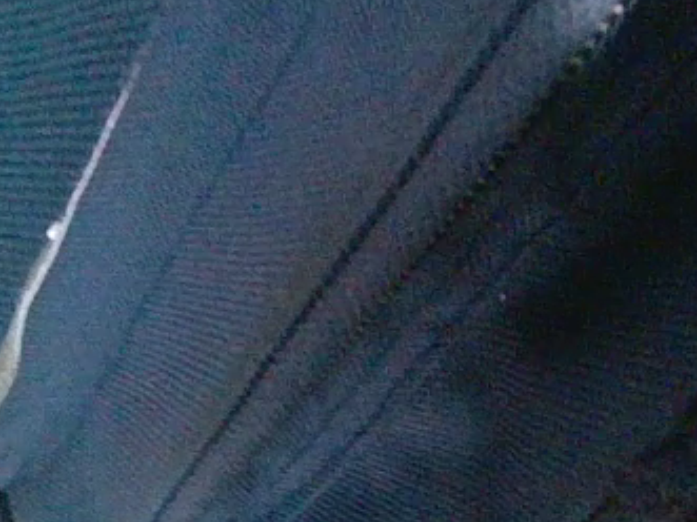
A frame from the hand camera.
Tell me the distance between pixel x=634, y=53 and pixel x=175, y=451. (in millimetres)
84
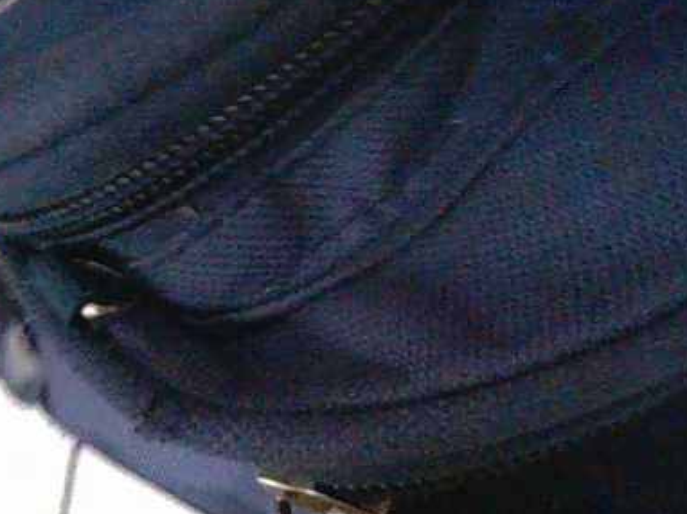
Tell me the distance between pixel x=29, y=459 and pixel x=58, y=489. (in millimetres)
22
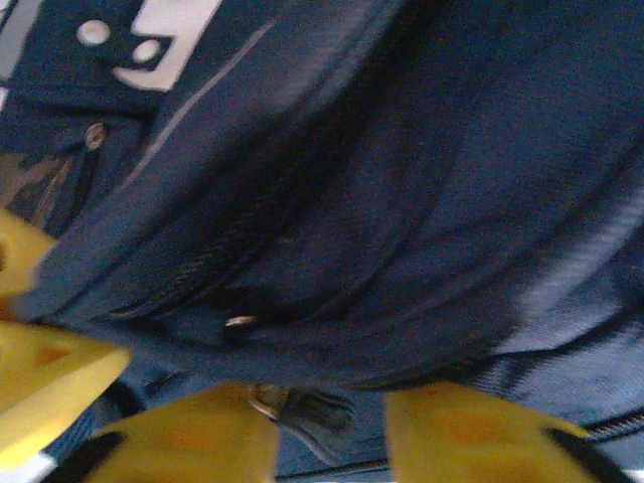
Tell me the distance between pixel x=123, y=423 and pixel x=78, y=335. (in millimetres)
33
